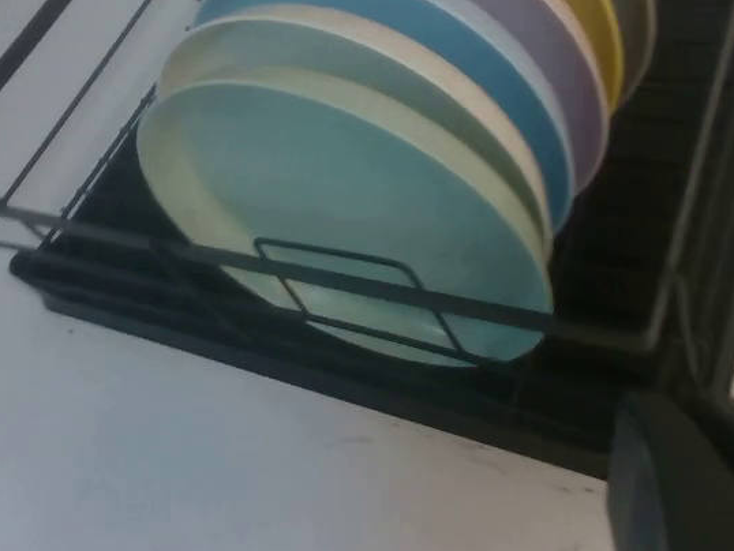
How far does the camera sit from the spot at 584,378? Roughly is fine. Answer in a sentence.
Answer: The camera sees the spot at 584,378 at a depth of 14 inches.
What's the z-distance of the spot at 621,453 from the camera? Roughly is fine. Answer in a sentence.
Answer: The camera is separated from the spot at 621,453 by 5 inches.
Range to the spot at 504,495? Roughly is fine. Answer in a sentence.
Answer: From where the picture was taken, the spot at 504,495 is about 15 inches away.
Ranking the spot at 122,265 and the spot at 52,172 by distance from the camera, which comes out farther? Answer in a sentence.
Answer: Of the spot at 122,265 and the spot at 52,172, the one farther from the camera is the spot at 52,172.
The spot at 621,453 to the spot at 52,172, how far? Roughly is fine. Answer in a sentence.
Answer: Between the spot at 621,453 and the spot at 52,172, the distance is 24 inches.
Looking at this photo, what's the depth of the spot at 575,518? Roughly is fine. Answer in a sentence.
Answer: The distance between the lens and the spot at 575,518 is 14 inches.
What depth does the camera see the spot at 344,528 at? Roughly is fine. Tell me briefly.
Answer: The camera depth at the spot at 344,528 is 16 inches.
